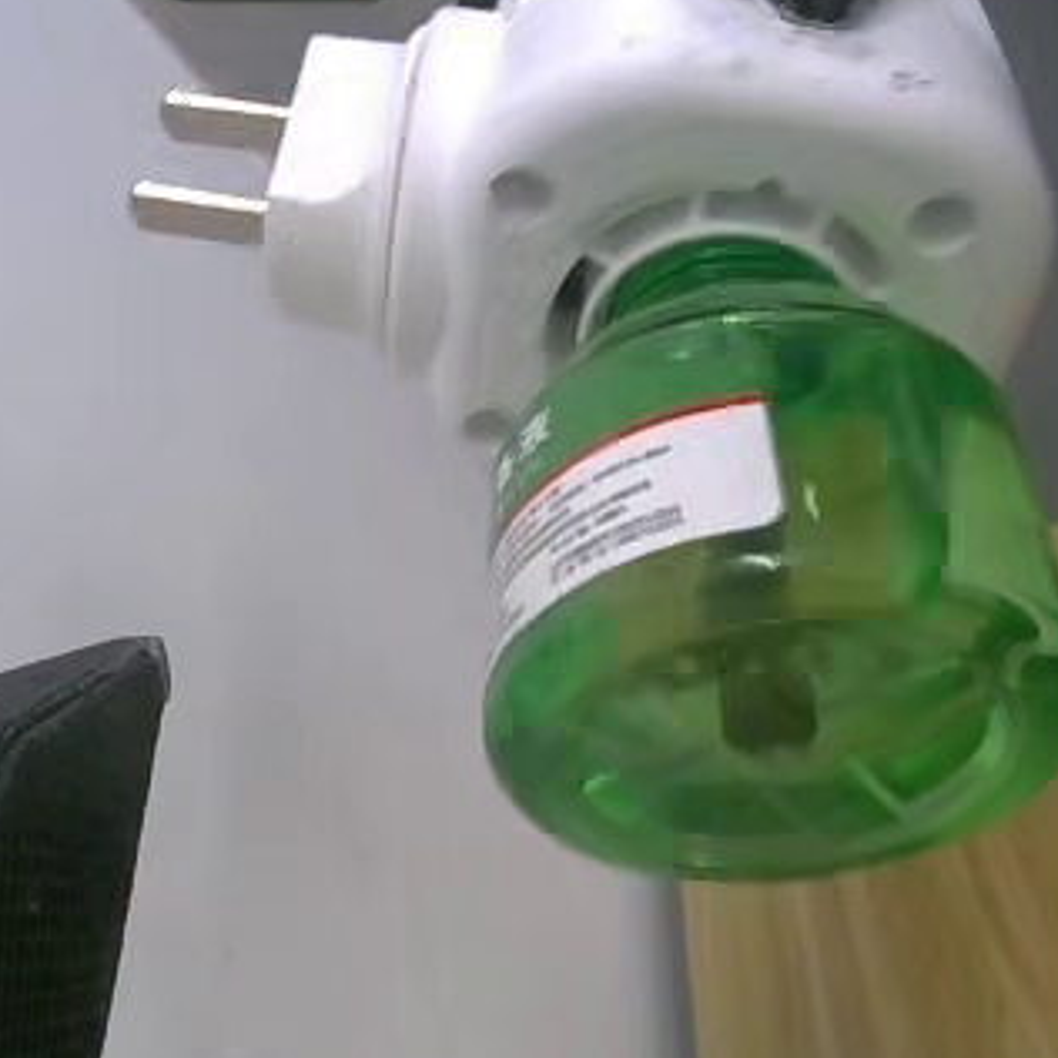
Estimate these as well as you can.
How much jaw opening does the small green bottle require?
Maybe 4.0 cm.
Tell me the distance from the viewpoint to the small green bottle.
Roughly 8.9 cm.
